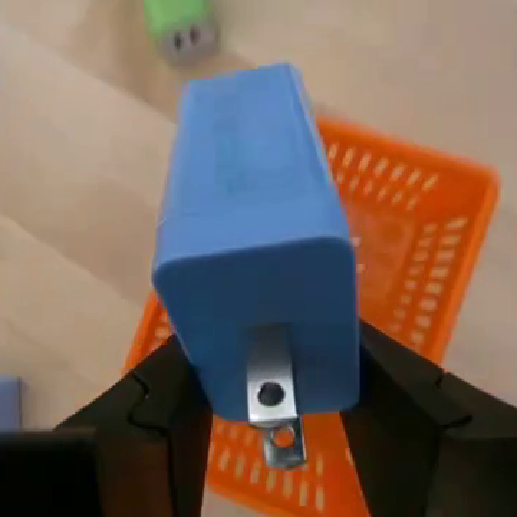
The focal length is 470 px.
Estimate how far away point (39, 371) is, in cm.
25.0
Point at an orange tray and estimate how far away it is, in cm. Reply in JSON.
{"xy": [418, 194], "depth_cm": 20.6}
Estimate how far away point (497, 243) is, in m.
0.23
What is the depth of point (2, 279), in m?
0.26
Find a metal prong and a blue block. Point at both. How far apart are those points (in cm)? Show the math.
Metal prong: pixel (272, 392), depth ≈ 7.3 cm
Blue block: pixel (253, 263), depth ≈ 6.6 cm
Difference in the image plane ≈ 2.1 cm
Depth difference = 7.3 - 6.6 = 0.7 cm
Distance = √(difference in the image plane² + depth difference²) = √(2.1² + 0.7²) = 2.2 cm
